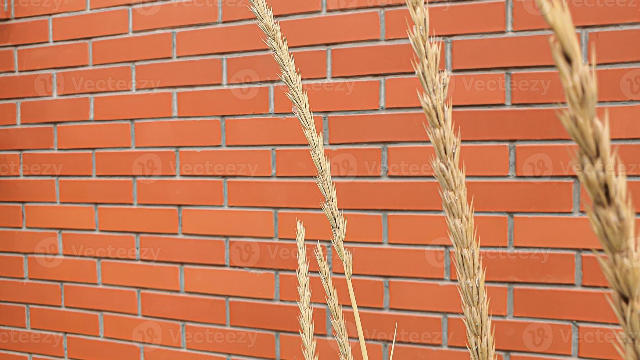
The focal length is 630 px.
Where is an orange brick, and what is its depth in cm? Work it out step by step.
Location: (334, 96)
Opposite edges: (274, 100), (379, 93)
Apparent size = √((379 - 274)² + (100 - 93)²) = 105 px
Real size ≈ 23.5 cm
Depth = focal length · real size / apparent size = 630 · 23.5 / 105 = 141.0 cm
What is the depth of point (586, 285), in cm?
127.9
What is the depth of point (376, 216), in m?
1.403
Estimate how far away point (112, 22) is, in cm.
158.3
